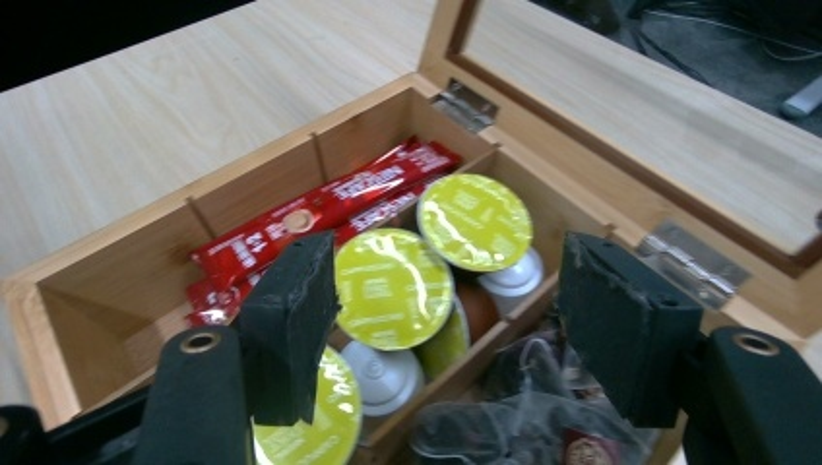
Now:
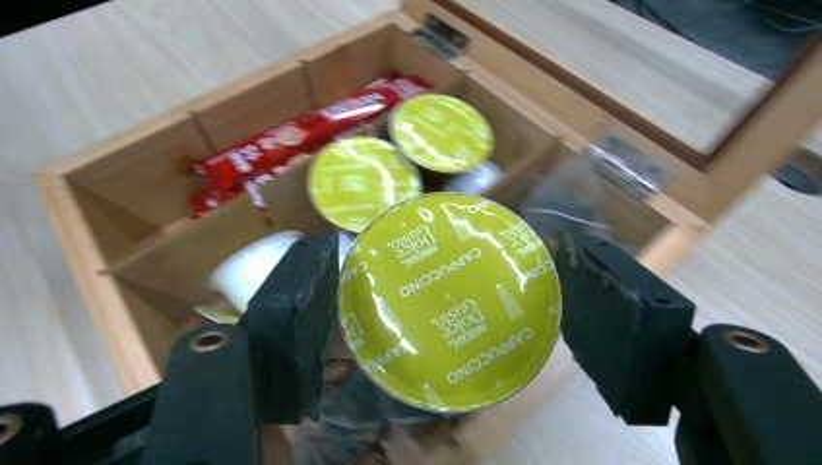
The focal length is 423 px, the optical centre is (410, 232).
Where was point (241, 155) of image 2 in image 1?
[245, 246]
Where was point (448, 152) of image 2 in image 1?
[484, 245]
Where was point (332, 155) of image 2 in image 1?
[353, 253]
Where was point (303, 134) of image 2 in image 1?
[313, 218]
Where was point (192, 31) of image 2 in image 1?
[192, 86]
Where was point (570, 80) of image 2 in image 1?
[621, 160]
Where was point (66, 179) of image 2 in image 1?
[42, 288]
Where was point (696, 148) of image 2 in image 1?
[782, 248]
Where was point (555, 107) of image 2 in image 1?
[602, 189]
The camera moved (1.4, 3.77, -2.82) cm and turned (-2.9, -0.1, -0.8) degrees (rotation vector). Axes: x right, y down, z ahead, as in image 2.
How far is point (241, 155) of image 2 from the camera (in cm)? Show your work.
In image 1: (245, 246)
Lens distortion: small
Corrected for the turn = (245, 246) rotated by (2.9, 0.1, 0.8) degrees = (246, 222)
Disparity in y = 222 - 155 = 67 px
Pixels from centre = 222 - 232 = -10 px
Depth = (focal length * move down - pixels from centre * move ahead) / disparity = (423 * 3.77 - (-10) * (-2.82)) / 67 = (1594.71 - 28.2) / 67 = 1566.51 / 67 = 23.4 cm
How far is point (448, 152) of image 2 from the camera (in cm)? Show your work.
In image 1: (484, 245)
Lens distortion: small
Corrected for the turn = (484, 245) rotated by (2.9, 0.1, 0.8) degrees = (485, 225)
Disparity in y = 225 - 152 = 73 px
Pixels from centre = 225 - 232 = -7 px
Depth = (focal length * move down - pixels from centre * move ahead) / disparity = (423 * 3.77 - (-7) * (-2.82)) / 73 = (1594.71 - 19.74) / 73 = 1574.97 / 73 = 21.6 cm
